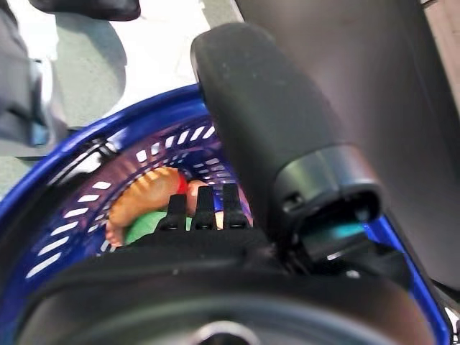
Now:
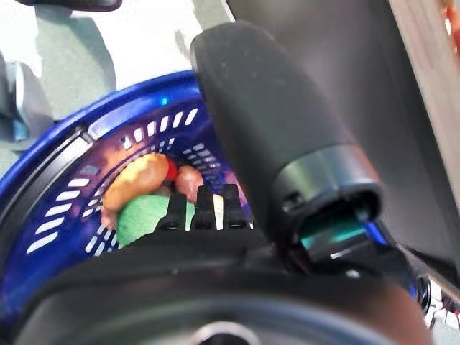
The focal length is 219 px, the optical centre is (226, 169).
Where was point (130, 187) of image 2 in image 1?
[139, 202]
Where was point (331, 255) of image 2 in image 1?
on the gripper
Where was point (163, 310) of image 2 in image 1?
on the gripper
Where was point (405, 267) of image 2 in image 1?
on the gripper
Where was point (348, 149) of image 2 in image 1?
on the gripper
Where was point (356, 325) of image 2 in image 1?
on the gripper
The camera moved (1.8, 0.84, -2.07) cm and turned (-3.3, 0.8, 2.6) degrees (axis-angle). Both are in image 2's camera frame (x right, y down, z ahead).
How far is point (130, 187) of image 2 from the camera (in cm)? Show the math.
In image 1: (139, 202)
Lens distortion: small
Corrected for the turn = (139, 202) rotated by (3.3, -0.8, -2.6) degrees = (137, 193)
Parallax in x = 137 - 130 = 7 px, too small to triangulate
Depth ~ 31.2 cm
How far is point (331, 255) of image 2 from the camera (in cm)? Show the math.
In image 1: it moves with the camera, so can't triangulate
Depth ~ 5.6 cm
